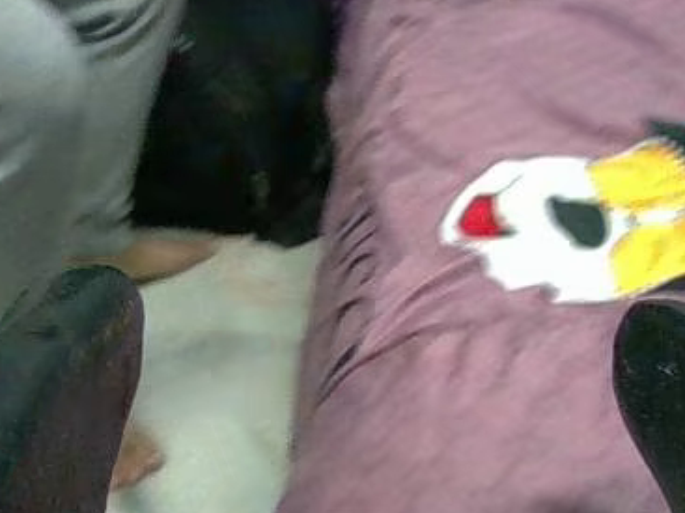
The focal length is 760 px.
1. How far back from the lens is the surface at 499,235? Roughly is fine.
The camera is 41 cm from the surface at 499,235.
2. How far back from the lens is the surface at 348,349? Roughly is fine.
The camera is 38 cm from the surface at 348,349.
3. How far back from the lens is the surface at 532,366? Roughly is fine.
The camera is 31 cm from the surface at 532,366.
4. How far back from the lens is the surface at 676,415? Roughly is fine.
The camera is 9 cm from the surface at 676,415.
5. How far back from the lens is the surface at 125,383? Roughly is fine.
The camera is 10 cm from the surface at 125,383.
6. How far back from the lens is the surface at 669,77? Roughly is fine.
The camera is 59 cm from the surface at 669,77.
